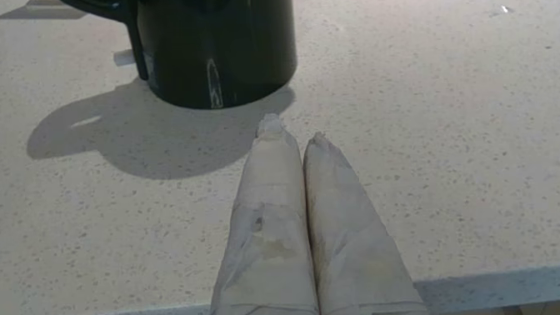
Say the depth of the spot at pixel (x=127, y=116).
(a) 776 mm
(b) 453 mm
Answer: b
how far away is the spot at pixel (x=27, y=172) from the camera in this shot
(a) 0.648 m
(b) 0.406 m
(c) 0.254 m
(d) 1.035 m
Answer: b
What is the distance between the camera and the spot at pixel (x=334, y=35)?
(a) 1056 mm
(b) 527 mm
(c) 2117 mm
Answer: b
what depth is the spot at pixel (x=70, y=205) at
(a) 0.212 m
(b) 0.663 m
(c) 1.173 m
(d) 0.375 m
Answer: d
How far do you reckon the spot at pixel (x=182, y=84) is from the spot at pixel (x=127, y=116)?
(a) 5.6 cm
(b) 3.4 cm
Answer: a
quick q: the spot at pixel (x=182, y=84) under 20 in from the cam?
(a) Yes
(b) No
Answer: a
